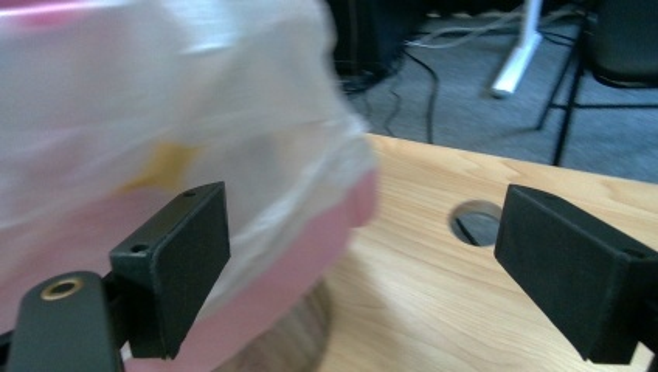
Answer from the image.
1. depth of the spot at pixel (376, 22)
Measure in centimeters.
About 140.6 centimeters
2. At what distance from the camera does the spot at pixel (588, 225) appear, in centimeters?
About 7.1 centimeters
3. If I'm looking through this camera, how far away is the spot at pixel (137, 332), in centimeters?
About 6.5 centimeters
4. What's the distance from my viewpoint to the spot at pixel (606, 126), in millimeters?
About 1097 millimeters
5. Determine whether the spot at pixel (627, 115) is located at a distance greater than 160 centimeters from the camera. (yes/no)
No
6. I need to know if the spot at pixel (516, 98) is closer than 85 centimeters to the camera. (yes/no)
No
